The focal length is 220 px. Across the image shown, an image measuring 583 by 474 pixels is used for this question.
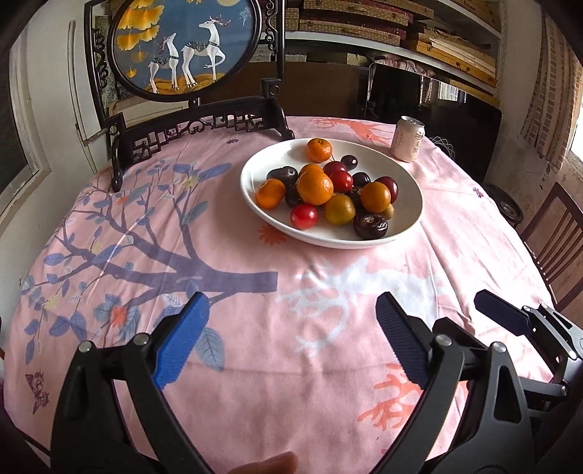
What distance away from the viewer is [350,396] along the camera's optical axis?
0.140 m

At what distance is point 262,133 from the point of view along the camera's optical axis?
18.88 inches

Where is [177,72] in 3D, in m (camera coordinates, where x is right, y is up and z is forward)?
(-0.218, 0.305, 0.307)

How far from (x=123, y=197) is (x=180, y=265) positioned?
228 millimetres

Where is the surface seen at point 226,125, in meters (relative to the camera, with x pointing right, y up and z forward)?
(-0.141, 0.230, 0.438)

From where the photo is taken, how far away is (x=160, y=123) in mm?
360

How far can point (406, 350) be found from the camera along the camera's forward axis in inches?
2.98

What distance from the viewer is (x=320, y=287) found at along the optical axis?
0.700 ft

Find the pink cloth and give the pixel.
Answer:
[254, 364]

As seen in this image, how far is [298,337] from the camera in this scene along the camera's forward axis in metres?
0.179

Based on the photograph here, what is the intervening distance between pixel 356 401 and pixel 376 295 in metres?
0.107

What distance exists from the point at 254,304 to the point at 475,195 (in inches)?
17.46

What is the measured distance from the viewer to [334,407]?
0.135 m

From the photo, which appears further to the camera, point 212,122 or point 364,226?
point 212,122

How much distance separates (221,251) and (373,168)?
0.924 feet

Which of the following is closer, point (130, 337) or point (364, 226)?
point (130, 337)

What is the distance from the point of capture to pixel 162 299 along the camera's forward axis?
0.635 feet

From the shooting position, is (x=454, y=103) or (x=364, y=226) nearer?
(x=364, y=226)
